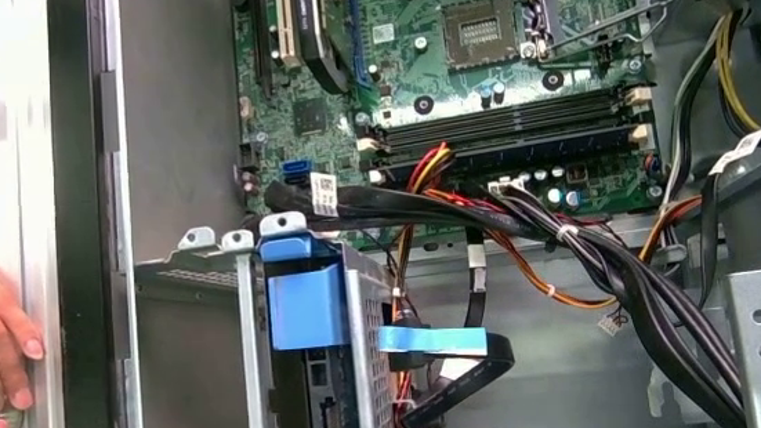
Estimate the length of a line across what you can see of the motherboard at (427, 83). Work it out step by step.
Physical size ≈ 24.4 cm
Edge pixels: (239, 83), (649, 83)
Size in pixels = 649 - 239 = 410 px
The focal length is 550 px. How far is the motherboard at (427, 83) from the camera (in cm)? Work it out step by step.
Distance = focal length * physical size / size in pixels = 550 * 24.4 / 410 = 32.7 cm
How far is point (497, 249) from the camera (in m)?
0.328
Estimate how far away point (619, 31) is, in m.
0.296
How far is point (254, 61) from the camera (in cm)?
34.9
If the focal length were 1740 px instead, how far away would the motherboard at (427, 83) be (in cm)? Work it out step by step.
Distance = focal length * physical size / size in pixels = 1740 * 24.4 / 410 = 103.6 cm
